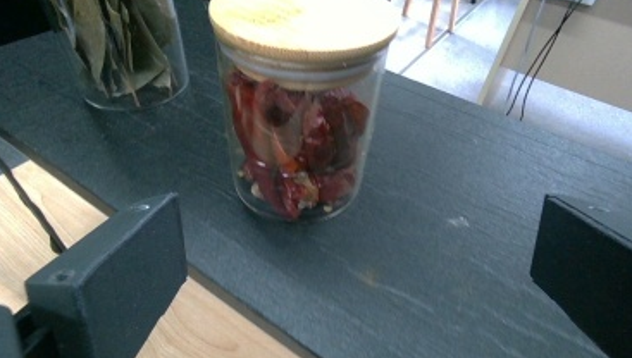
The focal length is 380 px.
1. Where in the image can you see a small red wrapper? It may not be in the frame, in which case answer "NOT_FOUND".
NOT_FOUND
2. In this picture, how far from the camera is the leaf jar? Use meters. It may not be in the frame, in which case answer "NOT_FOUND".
about 0.195 m
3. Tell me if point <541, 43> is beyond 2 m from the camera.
no
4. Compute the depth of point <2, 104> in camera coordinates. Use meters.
about 0.214 m
